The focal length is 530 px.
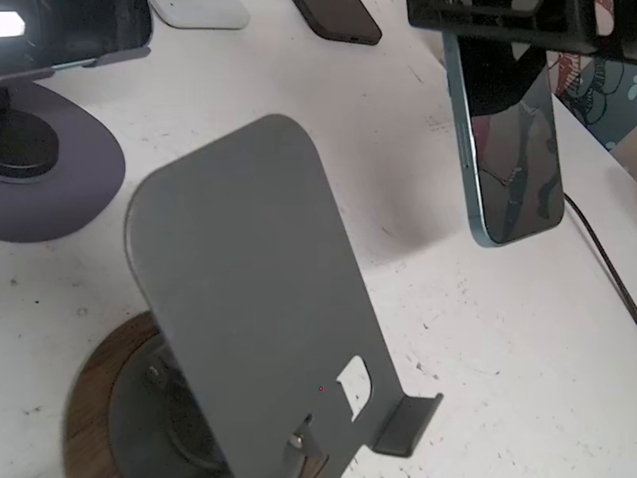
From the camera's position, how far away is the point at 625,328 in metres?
0.375

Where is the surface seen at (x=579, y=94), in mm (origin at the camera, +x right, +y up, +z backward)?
(313, 161, -643)

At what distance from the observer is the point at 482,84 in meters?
0.227

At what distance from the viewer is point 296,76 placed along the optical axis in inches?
14.26

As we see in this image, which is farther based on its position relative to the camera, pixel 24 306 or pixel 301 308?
pixel 24 306

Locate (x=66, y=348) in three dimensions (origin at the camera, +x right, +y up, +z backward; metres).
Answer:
(-0.089, -0.036, -0.187)

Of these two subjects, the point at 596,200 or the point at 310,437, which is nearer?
the point at 310,437

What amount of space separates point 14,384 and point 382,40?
381 millimetres

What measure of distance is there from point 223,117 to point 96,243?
0.370ft

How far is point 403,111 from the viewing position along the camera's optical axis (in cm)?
40.3

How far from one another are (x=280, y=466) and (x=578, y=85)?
2.107ft

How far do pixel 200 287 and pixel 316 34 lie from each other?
1.090ft

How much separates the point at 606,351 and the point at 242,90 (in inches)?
11.06

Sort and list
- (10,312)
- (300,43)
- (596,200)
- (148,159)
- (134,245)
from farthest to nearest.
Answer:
(596,200), (300,43), (148,159), (10,312), (134,245)

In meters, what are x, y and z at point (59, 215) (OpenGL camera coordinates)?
(-0.104, 0.008, -0.216)

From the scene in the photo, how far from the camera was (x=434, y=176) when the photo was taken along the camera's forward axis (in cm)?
37.0

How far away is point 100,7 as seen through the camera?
18.3 cm

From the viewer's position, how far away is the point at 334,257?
0.508 ft

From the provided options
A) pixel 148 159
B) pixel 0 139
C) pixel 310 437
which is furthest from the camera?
pixel 148 159

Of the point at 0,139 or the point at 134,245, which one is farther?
the point at 0,139

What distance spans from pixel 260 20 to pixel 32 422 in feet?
0.975

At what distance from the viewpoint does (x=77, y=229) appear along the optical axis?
0.711 ft

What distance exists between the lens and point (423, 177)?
0.363 m
